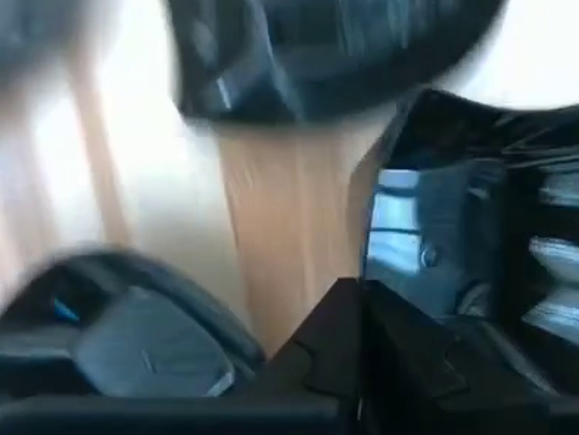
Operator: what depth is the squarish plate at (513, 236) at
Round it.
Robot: Approximately 13 centimetres.
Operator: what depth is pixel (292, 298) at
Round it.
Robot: Approximately 16 centimetres.
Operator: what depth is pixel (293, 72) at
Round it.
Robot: Approximately 13 centimetres.
